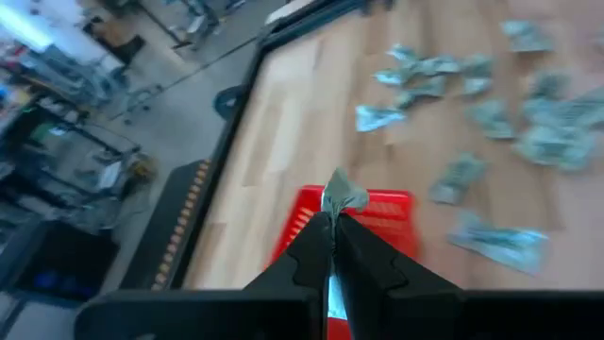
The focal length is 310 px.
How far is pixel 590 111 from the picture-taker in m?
0.232

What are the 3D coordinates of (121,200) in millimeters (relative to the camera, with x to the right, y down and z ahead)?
(-1698, 258, 2810)

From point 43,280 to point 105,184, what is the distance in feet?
3.559

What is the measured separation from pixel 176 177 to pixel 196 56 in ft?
6.371

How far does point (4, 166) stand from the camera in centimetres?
253.3

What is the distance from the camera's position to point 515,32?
0.315m

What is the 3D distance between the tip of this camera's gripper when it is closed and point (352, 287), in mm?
32

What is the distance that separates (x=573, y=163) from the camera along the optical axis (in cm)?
21.9

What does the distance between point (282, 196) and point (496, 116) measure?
0.245 meters

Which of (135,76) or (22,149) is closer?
(22,149)

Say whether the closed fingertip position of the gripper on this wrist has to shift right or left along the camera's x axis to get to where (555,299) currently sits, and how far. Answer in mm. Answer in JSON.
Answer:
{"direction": "right", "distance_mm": 19}

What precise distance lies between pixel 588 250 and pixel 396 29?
355mm

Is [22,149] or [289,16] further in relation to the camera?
[22,149]

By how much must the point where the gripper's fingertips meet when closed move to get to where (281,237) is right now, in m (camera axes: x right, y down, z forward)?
(-0.031, 0.039, 0.164)

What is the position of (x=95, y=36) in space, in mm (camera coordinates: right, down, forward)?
(-2452, -1600, 3548)

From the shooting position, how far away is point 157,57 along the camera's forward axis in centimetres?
387.1

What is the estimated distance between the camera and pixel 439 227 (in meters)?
0.256

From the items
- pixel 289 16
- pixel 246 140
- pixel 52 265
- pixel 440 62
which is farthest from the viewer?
pixel 52 265

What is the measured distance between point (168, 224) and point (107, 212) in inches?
43.70

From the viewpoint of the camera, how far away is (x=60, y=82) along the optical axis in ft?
11.303

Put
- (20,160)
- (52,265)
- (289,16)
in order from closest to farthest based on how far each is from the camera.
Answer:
1. (289,16)
2. (52,265)
3. (20,160)

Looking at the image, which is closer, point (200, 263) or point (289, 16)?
point (200, 263)

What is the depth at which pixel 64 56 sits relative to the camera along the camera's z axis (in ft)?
11.290

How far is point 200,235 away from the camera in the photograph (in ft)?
1.427

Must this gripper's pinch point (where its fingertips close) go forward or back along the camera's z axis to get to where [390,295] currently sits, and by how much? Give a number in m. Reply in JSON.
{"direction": "back", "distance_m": 0.054}

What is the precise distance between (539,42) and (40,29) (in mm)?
4540

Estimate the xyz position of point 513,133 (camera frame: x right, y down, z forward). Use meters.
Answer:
(0.181, -0.034, 0.262)
